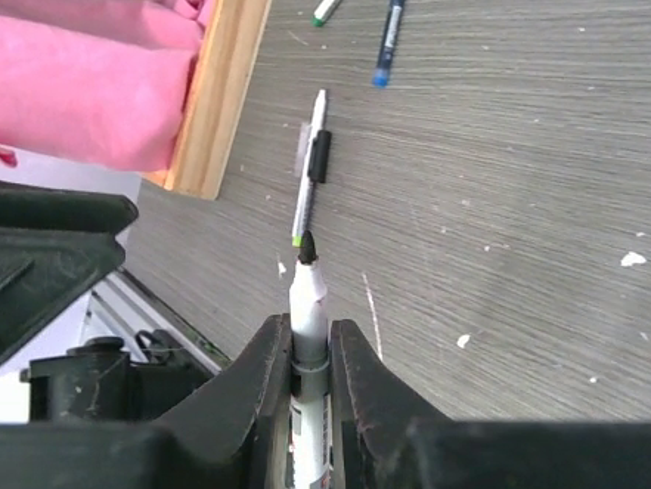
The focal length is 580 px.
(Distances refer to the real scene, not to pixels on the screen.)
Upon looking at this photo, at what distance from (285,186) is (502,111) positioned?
207mm

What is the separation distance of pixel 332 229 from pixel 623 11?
23.6 centimetres

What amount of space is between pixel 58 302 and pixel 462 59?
0.929 feet

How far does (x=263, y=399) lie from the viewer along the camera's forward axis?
0.09 m

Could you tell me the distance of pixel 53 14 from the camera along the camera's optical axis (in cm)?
55.2

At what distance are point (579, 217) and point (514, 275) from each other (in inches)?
1.87

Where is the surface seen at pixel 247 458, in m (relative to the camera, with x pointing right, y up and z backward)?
(-0.008, -0.023, -0.062)

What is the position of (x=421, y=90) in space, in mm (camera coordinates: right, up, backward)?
(66, 105, -402)

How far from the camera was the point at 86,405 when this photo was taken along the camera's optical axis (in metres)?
0.45

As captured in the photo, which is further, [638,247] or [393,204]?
[393,204]

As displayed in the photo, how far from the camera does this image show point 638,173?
0.945ft

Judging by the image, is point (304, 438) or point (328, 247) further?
point (328, 247)

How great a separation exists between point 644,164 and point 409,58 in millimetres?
185

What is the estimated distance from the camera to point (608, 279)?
0.955 ft

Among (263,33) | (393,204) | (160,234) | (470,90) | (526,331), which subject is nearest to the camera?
(526,331)

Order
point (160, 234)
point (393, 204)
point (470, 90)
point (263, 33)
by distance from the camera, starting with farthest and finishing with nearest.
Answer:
1. point (160, 234)
2. point (263, 33)
3. point (393, 204)
4. point (470, 90)

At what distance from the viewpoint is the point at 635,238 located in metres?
0.28

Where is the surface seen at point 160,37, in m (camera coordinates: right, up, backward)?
(-0.172, 0.215, -0.605)

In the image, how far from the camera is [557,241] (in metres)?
0.31

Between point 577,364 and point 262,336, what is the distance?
0.746 ft

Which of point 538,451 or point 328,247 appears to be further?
point 328,247

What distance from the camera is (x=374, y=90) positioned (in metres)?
0.44

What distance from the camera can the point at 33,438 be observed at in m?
0.03
